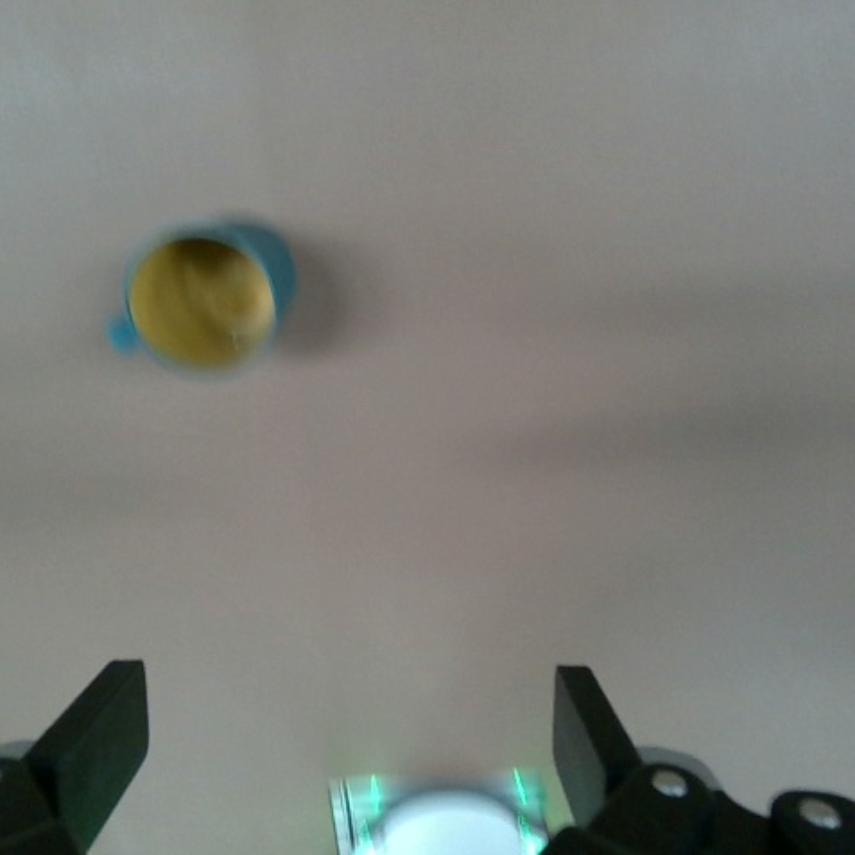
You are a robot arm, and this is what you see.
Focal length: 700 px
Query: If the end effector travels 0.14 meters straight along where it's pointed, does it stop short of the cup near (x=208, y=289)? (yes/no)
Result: yes
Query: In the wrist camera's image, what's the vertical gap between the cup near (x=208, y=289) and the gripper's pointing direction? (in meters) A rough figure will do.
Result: up: 0.12 meters
